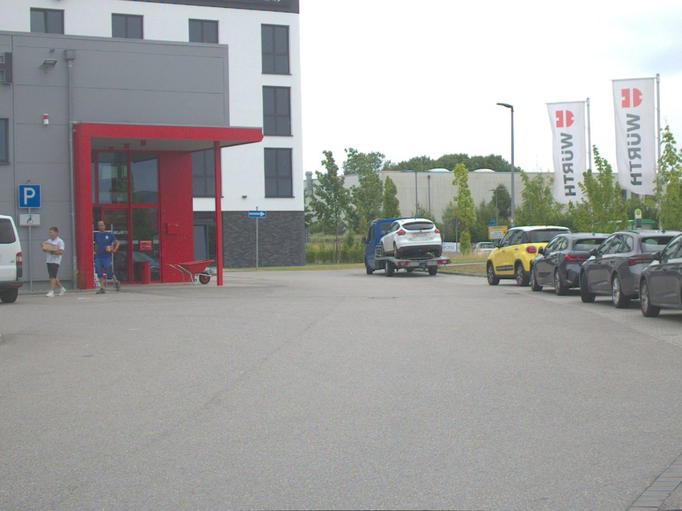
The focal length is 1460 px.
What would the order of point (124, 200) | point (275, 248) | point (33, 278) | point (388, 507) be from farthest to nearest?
1. point (275, 248)
2. point (124, 200)
3. point (33, 278)
4. point (388, 507)

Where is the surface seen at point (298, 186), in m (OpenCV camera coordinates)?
(-2.20, -3.57, 76.32)

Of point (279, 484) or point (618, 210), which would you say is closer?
point (279, 484)

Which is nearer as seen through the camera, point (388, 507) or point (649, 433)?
point (388, 507)

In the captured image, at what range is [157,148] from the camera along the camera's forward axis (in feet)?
144

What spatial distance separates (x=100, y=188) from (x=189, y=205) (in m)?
6.53

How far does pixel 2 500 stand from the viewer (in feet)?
27.3

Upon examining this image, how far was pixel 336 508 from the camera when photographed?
7.95m

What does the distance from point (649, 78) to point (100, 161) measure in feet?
66.4

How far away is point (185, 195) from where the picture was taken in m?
44.6

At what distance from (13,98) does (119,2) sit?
112 feet

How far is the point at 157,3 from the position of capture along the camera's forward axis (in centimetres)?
7192

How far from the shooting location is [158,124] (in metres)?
39.2

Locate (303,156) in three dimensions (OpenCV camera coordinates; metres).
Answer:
(-1.97, -5.11, 76.18)

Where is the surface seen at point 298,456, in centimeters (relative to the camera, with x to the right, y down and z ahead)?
(-28, 135, 986)

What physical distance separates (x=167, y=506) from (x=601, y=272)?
22.4m

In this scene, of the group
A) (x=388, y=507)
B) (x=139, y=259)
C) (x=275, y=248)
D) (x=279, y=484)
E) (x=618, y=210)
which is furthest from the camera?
(x=275, y=248)

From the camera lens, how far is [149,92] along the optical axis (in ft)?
130

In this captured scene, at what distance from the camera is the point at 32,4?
226 feet

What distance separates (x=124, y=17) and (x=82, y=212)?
34299 millimetres

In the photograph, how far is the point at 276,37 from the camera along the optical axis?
75520 millimetres

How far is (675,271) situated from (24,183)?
66.2 ft

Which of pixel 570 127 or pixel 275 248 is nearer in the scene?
pixel 570 127
